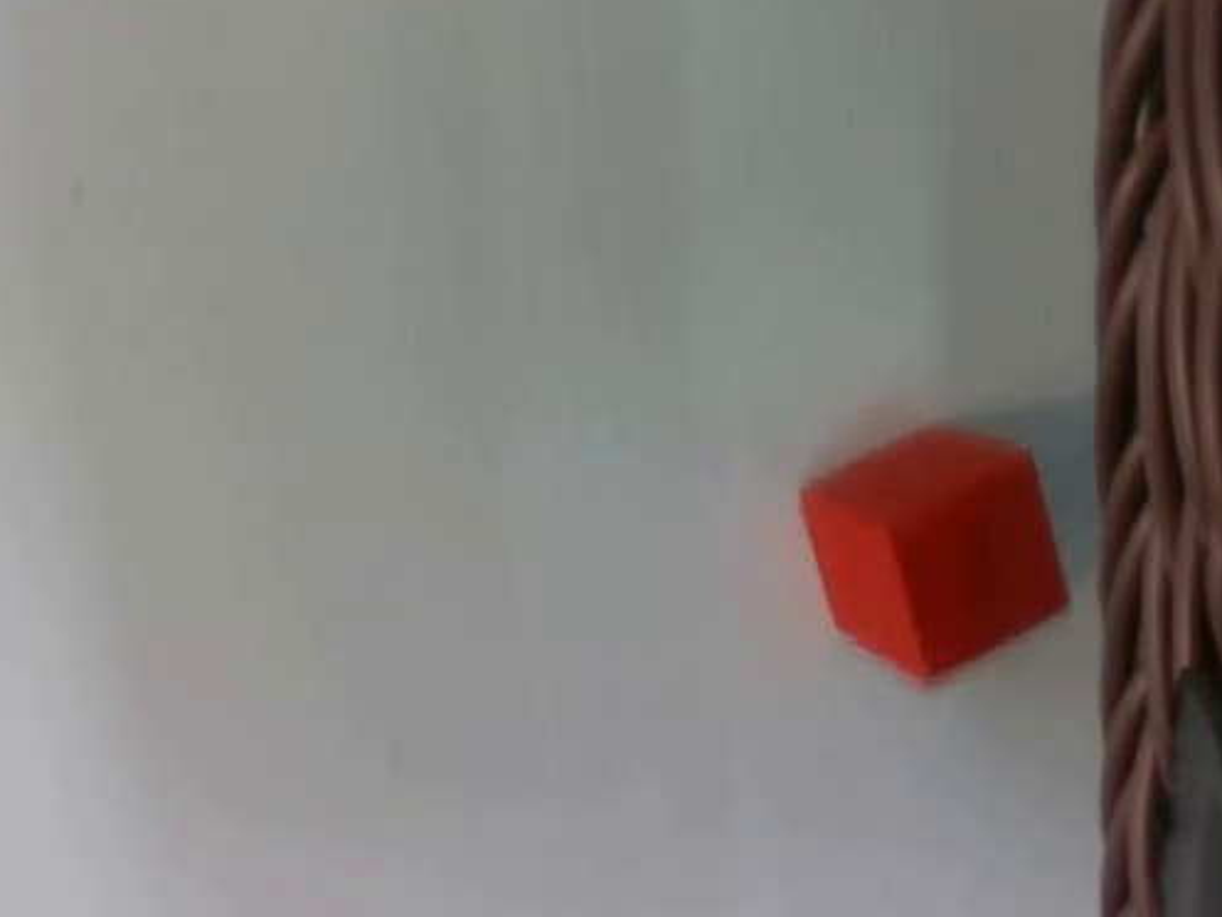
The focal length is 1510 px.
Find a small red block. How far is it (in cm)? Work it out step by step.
Pixel: (937, 550)
Opposite edges: (824, 588), (1046, 514)
Apparent size = √((1046 − 824)² + (588 − 514)²) = 234 px
Real size ≈ 3.9 cm
Depth = focal length × real size ÷ apparent size = 1510 × 3.9 ÷ 234 = 25.2 cm
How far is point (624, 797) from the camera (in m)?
0.248
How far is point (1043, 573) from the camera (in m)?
0.244
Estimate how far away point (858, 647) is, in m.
0.265
